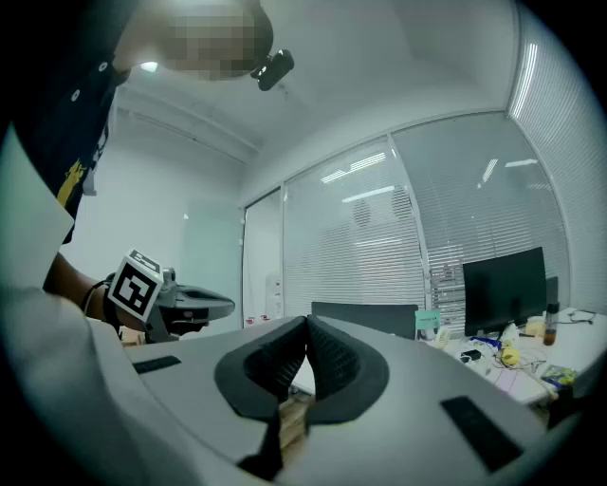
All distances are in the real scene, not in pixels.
The direct distance between the spot at pixel [321, 114] and the spot at pixel [309, 354] works out to 2.4 meters.
The direct distance between the spot at pixel [263, 330] and the spot at pixel [314, 234] works out to 1.3 meters.
The direct distance between the spot at pixel [240, 226] and the spot at pixel [376, 213] works out to 2.1 meters.
Checking the spot at pixel [376, 213] against the spot at pixel [240, 226], the one with less depth is the spot at pixel [376, 213].
From where the picture was taken, the spot at pixel [309, 354] is about 0.1 meters away.
The camera sees the spot at pixel [321, 114] at a depth of 1.6 meters.
